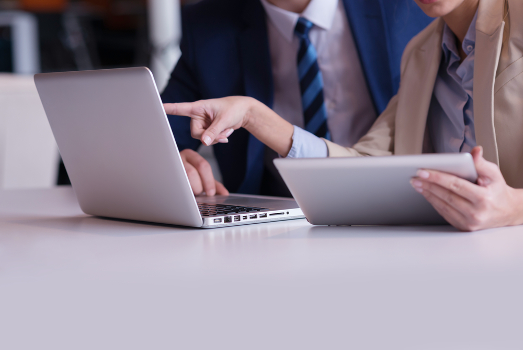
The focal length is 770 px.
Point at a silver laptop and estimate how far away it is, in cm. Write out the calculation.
Location: (135, 153)
Edges: (34, 81), (296, 218)
Apparent size = √((296 - 34)² + (218 - 81)²) = 296 px
Real size ≈ 38.6 cm
Distance from the camera = focal length × real size / apparent size = 770 × 38.6 / 296 = 100.4 cm
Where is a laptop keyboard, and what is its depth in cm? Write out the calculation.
Location: (225, 209)
Edges: (198, 208), (268, 209)
Apparent size = √((268 - 198)² + (209 - 208)²) = 70 px
Real size ≈ 9.7 cm
Distance from the camera = focal length × real size / apparent size = 770 × 9.7 / 70 = 106.7 cm
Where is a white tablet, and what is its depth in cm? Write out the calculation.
Location: (368, 187)
Edges: (290, 189), (475, 181)
Apparent size = √((475 - 290)² + (189 - 181)²) = 185 px
Real size ≈ 22.2 cm
Distance from the camera = focal length × real size / apparent size = 770 × 22.2 / 185 = 92.4 cm
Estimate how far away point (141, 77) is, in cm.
92.4
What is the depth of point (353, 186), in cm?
91.5
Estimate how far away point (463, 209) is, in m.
0.90
